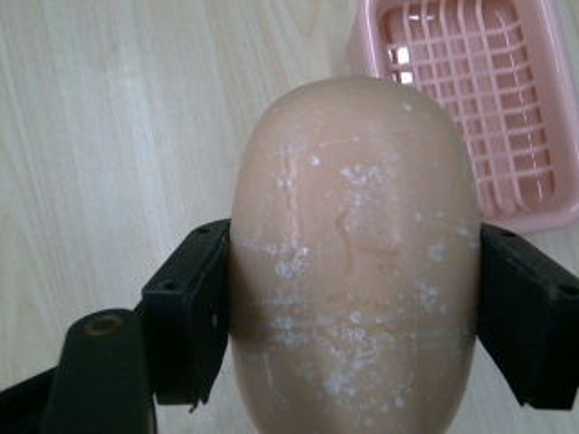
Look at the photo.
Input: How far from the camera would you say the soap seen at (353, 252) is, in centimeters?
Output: It's 6.9 centimeters away.
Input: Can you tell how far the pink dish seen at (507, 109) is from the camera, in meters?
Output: Maybe 0.174 meters.
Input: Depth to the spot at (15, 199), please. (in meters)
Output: Roughly 0.202 meters.
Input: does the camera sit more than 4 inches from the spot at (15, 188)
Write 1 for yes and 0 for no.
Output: 1
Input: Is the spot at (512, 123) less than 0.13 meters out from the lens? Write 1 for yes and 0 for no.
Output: 0
